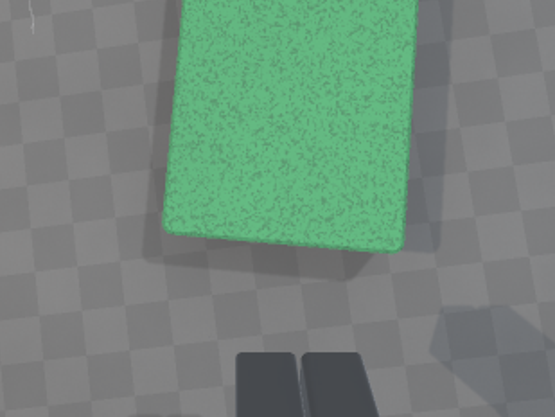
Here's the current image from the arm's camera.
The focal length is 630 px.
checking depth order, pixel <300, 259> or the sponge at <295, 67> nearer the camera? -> The sponge at <295, 67>, it seems.
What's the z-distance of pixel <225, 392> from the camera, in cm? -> Looks like 19.5 centimeters.
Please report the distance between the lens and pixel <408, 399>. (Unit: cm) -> It's 19.6 centimeters away.
